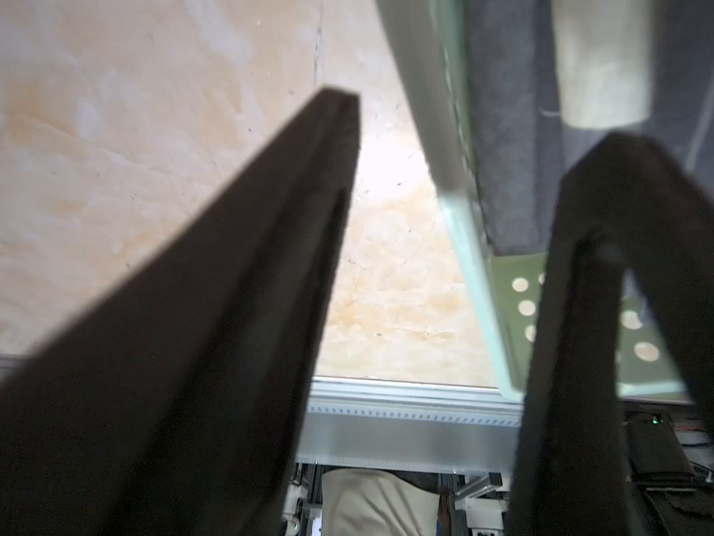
<question>Tell me: the point at (409, 332) or the point at (72, 47), which is nearer the camera?</question>
<answer>point at (72, 47)</answer>
<question>Tell me: the point at (549, 284) or the point at (212, 76), which is nearer the camera?</question>
<answer>point at (549, 284)</answer>
<question>How much distance separates the camera from the point at (31, 18), in centimetres? Number only.</question>
<answer>15</answer>
<question>does the point at (399, 226) exceed 12 cm in distance from the camera</question>
<answer>yep</answer>
<question>What's the depth of the point at (150, 119) in this frame, in centimetres? Number only.</question>
<answer>16</answer>
